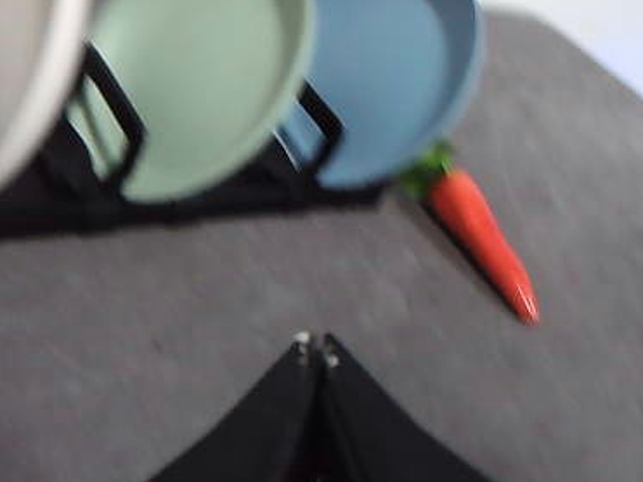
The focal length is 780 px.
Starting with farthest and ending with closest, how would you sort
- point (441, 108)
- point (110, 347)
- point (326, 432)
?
point (441, 108), point (110, 347), point (326, 432)

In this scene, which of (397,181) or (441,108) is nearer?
(441,108)

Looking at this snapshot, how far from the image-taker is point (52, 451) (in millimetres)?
383

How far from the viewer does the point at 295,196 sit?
1.884 feet

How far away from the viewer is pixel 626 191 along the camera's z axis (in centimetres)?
82.9

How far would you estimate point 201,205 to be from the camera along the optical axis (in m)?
0.54

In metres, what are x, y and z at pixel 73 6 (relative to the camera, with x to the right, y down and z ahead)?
(-0.119, -0.113, 0.374)

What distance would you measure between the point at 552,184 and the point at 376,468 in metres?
0.73

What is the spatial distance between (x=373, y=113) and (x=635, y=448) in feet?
0.97

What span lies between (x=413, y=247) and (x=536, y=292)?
0.11 m

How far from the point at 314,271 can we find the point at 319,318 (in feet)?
0.15

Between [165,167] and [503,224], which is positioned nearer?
[165,167]

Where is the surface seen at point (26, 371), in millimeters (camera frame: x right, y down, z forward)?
(-152, 67, 411)

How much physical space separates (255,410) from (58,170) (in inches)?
17.23

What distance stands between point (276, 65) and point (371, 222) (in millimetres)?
169

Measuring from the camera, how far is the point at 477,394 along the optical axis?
0.52 metres

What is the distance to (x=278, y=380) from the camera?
0.11m

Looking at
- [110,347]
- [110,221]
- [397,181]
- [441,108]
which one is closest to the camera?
[110,347]

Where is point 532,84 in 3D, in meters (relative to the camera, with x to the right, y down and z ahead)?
(0.261, -0.194, 0.966)

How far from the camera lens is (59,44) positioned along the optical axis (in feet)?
1.22

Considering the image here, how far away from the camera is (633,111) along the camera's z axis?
1014mm

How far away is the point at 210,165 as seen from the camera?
48.8 centimetres

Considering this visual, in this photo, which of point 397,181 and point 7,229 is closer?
point 7,229
